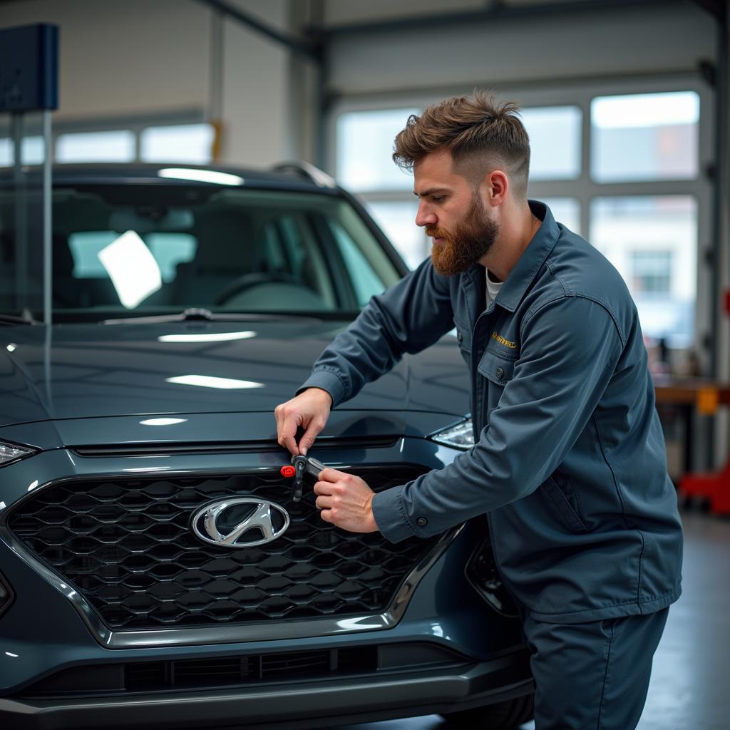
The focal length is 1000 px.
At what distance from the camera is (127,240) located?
3.06 metres

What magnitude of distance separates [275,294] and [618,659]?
64.3 inches

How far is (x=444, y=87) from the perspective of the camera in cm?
852

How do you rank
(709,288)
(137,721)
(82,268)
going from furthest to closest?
1. (709,288)
2. (82,268)
3. (137,721)

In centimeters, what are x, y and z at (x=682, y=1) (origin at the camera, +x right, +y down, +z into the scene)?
(237, -272, 747)

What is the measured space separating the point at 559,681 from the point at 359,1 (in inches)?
311

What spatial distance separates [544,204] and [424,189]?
275mm

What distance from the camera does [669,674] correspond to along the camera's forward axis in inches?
129

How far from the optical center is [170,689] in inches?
70.5

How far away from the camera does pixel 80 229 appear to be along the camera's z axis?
308 centimetres

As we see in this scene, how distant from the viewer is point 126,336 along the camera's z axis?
7.84 feet

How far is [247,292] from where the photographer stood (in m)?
3.08

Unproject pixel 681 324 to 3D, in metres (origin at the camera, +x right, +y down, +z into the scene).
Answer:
(2.51, -0.32, 7.93)

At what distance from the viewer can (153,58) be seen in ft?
32.5

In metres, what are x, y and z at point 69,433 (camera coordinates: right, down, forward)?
(-0.54, 0.12, 1.82)

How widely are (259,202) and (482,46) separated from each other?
5.59 meters

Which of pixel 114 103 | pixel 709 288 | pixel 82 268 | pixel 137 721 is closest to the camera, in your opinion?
pixel 137 721

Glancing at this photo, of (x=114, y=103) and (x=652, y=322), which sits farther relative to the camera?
(x=114, y=103)

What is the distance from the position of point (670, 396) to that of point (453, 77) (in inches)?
138

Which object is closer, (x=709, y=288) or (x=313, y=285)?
(x=313, y=285)

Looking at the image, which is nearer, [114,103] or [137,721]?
[137,721]

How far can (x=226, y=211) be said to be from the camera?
3.24m

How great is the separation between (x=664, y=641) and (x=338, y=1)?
687 centimetres
